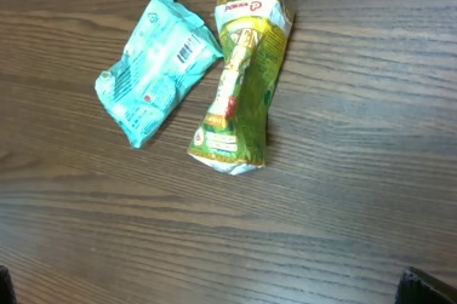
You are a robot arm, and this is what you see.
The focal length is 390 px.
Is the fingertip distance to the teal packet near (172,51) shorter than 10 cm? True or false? false
